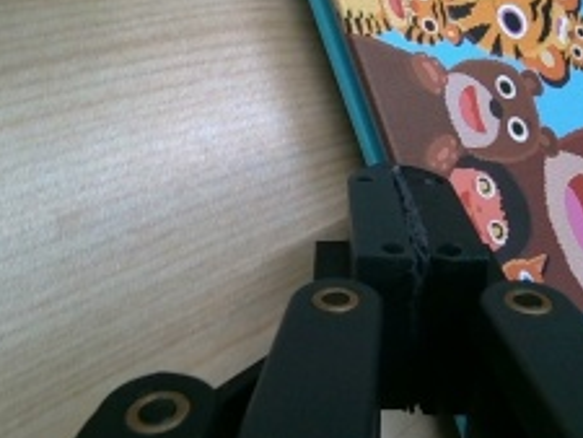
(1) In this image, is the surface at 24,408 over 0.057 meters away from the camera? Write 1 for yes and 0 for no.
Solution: 1
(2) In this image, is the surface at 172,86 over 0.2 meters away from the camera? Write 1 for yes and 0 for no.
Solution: 0
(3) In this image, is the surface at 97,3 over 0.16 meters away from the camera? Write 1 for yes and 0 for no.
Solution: 0
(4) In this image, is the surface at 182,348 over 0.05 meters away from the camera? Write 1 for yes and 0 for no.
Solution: 1
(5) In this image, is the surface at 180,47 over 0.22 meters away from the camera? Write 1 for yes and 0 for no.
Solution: 0
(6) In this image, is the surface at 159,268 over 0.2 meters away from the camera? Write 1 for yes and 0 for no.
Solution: 0
